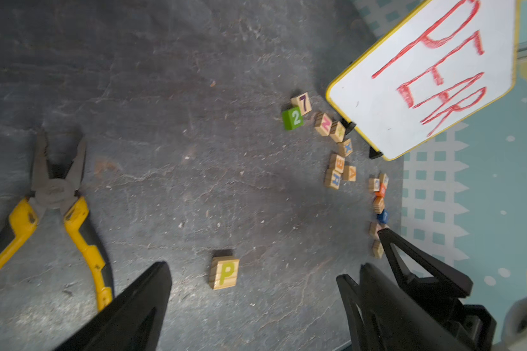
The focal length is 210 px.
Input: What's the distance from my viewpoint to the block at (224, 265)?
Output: 25.1 cm
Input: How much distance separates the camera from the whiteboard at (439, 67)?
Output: 37.6 cm
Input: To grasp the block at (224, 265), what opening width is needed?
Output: 3.3 cm
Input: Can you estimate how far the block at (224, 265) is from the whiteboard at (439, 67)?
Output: 46.1 cm
